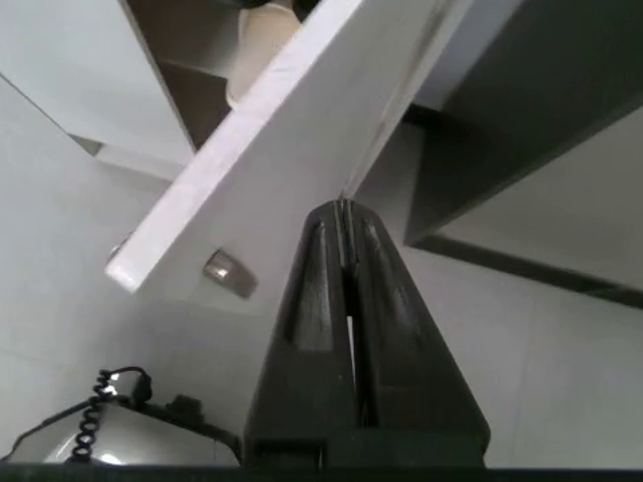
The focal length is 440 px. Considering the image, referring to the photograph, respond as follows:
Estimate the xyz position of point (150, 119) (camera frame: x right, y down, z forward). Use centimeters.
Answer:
(-27.0, -19.3, 68.7)

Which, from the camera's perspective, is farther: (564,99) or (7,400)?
(7,400)

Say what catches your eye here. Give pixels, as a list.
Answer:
- handle (231,272)

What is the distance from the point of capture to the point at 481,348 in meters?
1.019

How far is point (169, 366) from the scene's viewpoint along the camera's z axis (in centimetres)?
96.7

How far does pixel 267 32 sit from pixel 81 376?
0.809 metres

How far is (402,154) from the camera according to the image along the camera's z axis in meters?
1.077

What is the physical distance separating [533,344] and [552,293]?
12.9cm

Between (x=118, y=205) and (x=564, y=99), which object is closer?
(x=564, y=99)

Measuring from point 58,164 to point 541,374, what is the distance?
122.1cm

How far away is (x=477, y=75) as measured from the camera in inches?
30.90

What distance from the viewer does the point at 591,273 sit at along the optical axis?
86.6 cm

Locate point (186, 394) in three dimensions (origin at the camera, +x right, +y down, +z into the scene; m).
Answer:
(-0.296, 0.336, 0.960)

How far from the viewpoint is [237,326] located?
3.244ft

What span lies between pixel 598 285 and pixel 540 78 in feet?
1.926

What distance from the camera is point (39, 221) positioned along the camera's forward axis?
983 mm

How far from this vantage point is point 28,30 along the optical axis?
50.0 centimetres
